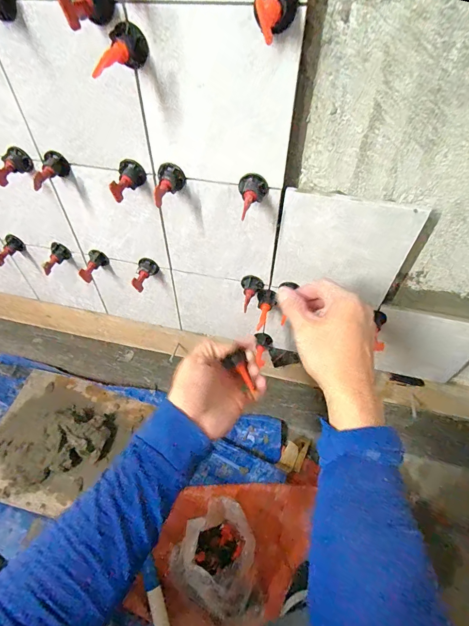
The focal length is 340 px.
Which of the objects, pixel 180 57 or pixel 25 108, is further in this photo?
pixel 25 108

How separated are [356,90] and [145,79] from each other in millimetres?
195

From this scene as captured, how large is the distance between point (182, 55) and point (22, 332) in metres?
0.89

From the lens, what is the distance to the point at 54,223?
50.7 cm

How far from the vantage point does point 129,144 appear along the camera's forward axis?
1.249ft

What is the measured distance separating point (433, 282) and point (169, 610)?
76.4cm

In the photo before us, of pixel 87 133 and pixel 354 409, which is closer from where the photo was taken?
pixel 354 409

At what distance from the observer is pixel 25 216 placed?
512 mm

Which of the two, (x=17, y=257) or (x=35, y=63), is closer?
(x=35, y=63)

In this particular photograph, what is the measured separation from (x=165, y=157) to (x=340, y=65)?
0.19 meters

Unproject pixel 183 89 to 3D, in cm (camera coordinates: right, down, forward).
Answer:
(-4.9, -21.3, 33.0)

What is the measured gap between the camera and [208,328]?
618 mm

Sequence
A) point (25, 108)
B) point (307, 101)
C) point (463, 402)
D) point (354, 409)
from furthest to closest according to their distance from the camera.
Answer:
point (463, 402) → point (25, 108) → point (307, 101) → point (354, 409)

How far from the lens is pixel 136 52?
1.010 feet

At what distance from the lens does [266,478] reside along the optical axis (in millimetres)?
809

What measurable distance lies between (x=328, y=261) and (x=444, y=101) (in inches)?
7.55

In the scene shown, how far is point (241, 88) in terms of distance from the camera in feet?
1.04

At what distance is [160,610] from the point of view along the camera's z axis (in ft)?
2.15

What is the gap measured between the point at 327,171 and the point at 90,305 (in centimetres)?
48.9

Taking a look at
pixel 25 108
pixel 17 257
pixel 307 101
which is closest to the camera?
pixel 307 101

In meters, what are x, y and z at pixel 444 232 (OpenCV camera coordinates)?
(0.236, -0.090, 0.401)

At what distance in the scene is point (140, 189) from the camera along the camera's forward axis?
41.6 centimetres

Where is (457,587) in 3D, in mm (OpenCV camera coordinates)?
(461, 570, 719)
